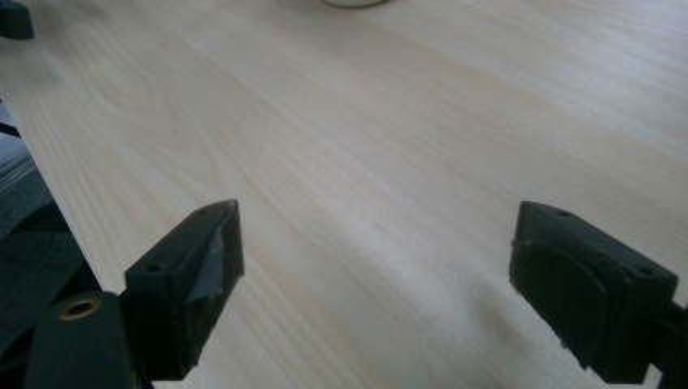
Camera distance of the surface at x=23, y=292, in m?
0.260 m, roughly.
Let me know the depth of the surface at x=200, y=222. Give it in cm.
It's roughly 8.3 cm from the lens.
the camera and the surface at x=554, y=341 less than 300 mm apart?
Yes.
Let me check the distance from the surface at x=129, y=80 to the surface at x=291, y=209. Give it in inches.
I'd say 5.8 in.
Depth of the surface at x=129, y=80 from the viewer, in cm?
Maybe 21.3 cm.
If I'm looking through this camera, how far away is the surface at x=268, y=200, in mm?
Approximately 151 mm.
